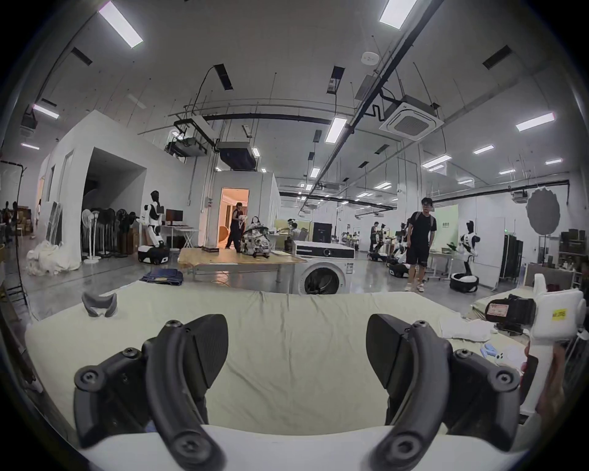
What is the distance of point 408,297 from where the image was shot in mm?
1061

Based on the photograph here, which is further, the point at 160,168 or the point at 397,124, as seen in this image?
the point at 160,168

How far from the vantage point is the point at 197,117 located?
312.9 cm

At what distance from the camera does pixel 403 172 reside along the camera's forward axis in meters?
6.04

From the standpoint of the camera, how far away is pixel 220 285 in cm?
107.4

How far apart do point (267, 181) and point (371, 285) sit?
5.16 m

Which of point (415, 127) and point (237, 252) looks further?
point (415, 127)

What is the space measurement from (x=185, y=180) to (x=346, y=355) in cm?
684.3

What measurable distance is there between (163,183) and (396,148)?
9122 millimetres

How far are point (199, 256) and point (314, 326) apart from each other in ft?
3.12

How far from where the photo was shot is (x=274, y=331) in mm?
642

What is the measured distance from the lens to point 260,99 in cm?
450.4

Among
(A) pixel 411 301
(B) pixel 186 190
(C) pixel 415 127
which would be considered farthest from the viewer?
(B) pixel 186 190

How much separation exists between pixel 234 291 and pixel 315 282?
105.5 centimetres

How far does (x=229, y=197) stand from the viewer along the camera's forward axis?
21.823 feet

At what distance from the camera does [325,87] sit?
3904mm

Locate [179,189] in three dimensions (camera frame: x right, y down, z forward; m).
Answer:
(-4.026, -1.617, 5.092)

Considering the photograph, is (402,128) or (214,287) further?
(402,128)

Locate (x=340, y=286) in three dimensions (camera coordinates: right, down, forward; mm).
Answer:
(457, 514, 1684)

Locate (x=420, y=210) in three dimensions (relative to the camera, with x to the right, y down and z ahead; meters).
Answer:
(5.008, -1.025, 5.794)

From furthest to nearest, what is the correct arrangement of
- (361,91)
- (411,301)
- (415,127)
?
1. (361,91)
2. (415,127)
3. (411,301)

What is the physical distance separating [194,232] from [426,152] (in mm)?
10111

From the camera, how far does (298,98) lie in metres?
4.46
